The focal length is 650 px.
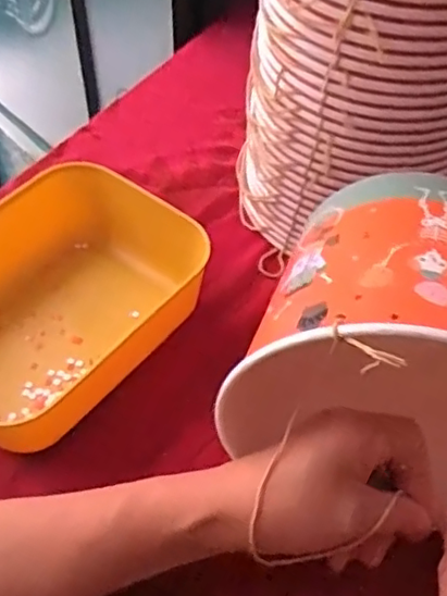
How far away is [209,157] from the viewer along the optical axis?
574 mm

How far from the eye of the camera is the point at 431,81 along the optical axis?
1.284ft

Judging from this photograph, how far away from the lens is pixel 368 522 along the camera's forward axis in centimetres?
30.6

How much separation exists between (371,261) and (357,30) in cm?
12.7

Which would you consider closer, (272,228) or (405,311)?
(405,311)

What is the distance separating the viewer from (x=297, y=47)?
392 mm

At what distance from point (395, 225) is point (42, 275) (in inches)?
10.10

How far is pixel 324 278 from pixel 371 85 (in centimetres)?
12.8

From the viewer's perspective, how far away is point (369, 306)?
11.07 inches

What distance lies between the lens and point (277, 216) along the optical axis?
48.3cm

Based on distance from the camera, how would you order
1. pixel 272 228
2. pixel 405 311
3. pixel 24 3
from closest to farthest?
1. pixel 405 311
2. pixel 272 228
3. pixel 24 3

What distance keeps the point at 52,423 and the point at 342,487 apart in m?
0.17

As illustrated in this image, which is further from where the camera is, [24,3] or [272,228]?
[24,3]

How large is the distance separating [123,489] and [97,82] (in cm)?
73.3

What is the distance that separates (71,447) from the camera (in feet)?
1.30

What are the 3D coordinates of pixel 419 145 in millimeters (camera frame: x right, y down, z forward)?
(122, -90, 428)

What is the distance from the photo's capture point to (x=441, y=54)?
0.38 meters

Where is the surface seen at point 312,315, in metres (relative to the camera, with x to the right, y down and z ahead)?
(0.039, 0.011, 0.294)

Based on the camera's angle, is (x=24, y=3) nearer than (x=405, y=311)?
No

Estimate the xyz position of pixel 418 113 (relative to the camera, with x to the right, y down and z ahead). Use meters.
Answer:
(0.114, -0.104, 0.408)

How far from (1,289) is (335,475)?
0.890 ft

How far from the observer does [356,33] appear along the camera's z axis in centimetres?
35.8

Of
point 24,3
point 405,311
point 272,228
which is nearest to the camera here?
point 405,311
